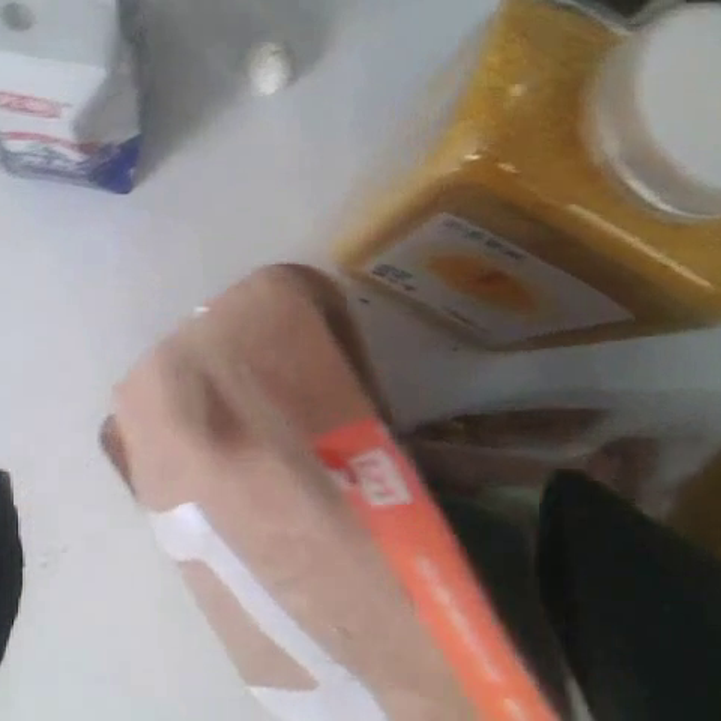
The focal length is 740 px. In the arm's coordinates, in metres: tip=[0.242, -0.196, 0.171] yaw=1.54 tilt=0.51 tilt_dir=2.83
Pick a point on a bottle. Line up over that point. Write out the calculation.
Bottle: pixel (546, 197)
Spot straight below the gripper: (210, 467)
Offset right in the image ~ 0.067 m
Offset up in the image ~ 0.068 m
Image right, in the arm's axes = (cos(yaw), sin(yaw)) = (cos(1.54), sin(1.54)) = (0.031, 1.000)
Image up, in the arm's axes = (-sin(yaw), cos(yaw)) = (-1.000, 0.031)
Move = offset right * image right + offset up * image up = 0.067 * (0.031, 1.000) + 0.068 * (-1.000, 0.031) = (-0.066, 0.069) m
Target = tip + move = (0.242, -0.196) + (-0.066, 0.069) = (0.176, -0.127) m
Distance to move = sqrt((-0.066)**2 + 0.069**2) = 0.095 m
Already lined up (within 0.02 m)? 0.095 >= 0.02, so no
